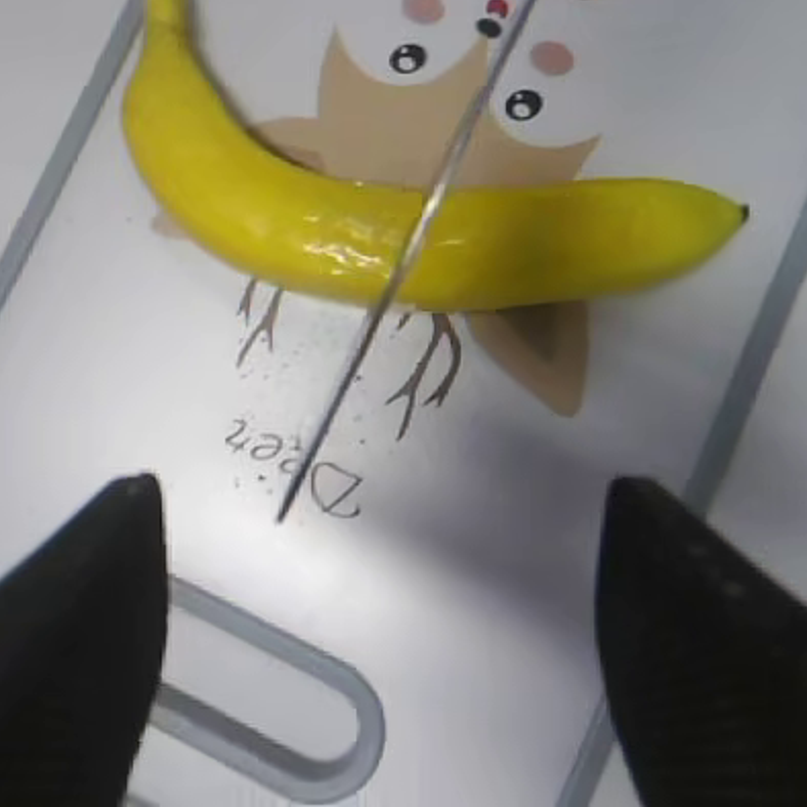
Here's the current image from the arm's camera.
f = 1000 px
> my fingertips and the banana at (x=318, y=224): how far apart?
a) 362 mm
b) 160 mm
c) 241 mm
b
